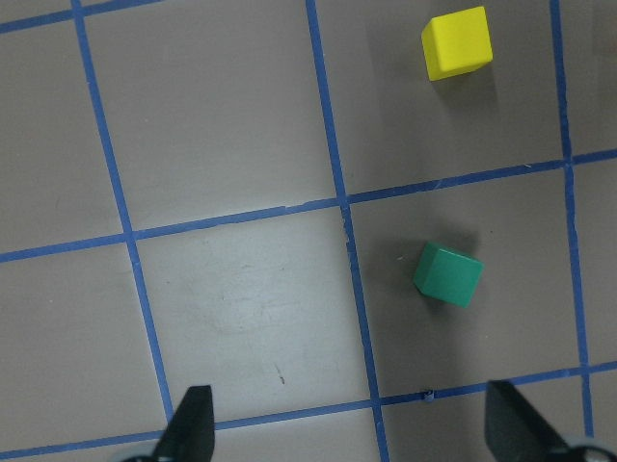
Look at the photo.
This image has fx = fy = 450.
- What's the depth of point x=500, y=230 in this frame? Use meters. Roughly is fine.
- 0.49 m
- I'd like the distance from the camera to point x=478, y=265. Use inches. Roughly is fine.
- 18 in
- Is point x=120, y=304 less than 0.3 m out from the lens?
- no
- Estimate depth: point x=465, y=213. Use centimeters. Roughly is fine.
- 48 cm
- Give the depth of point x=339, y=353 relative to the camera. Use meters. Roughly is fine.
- 0.51 m
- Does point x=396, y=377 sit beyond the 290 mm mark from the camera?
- yes
